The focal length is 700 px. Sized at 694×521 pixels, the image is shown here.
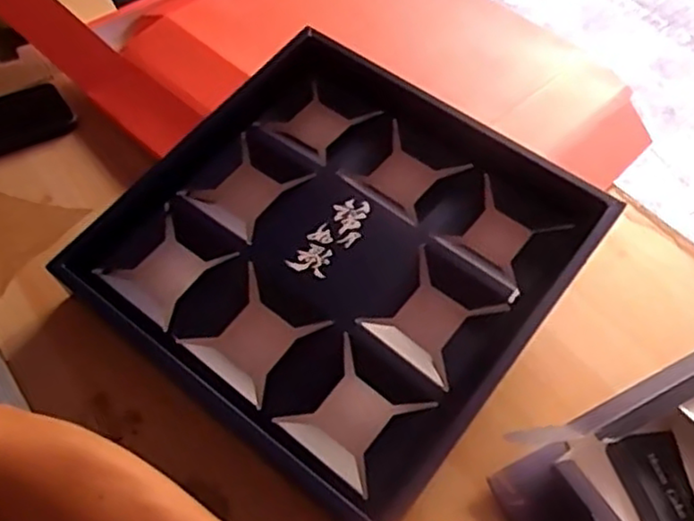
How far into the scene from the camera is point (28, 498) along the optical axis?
1.404ft

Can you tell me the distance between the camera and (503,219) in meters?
0.60

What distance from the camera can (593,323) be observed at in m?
0.65

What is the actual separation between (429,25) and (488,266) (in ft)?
1.17

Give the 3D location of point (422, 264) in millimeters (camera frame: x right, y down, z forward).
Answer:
(61, 3, 568)

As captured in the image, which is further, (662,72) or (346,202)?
(662,72)

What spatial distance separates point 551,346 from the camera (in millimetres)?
626

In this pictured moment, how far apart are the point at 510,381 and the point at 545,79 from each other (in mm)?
344

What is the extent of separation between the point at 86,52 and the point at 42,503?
497mm

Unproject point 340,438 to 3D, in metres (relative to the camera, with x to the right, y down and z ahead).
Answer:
(-0.005, 0.131, 0.515)

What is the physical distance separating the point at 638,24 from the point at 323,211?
212.8 cm

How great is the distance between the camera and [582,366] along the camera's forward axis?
0.62 m

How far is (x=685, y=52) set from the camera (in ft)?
7.42

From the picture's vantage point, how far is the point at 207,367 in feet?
1.74

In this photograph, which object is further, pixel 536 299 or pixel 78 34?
pixel 78 34

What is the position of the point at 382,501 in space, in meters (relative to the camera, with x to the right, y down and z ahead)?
(0.024, 0.164, 0.477)

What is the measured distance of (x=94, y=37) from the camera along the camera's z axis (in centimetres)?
73.9

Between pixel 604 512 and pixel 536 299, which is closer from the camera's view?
pixel 604 512

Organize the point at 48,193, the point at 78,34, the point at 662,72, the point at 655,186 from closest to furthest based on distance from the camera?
the point at 48,193, the point at 78,34, the point at 655,186, the point at 662,72

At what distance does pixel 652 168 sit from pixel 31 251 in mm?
1660

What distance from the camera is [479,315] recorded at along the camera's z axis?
553 millimetres

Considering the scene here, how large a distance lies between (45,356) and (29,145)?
0.26m

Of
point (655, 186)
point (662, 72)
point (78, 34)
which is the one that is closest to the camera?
point (78, 34)
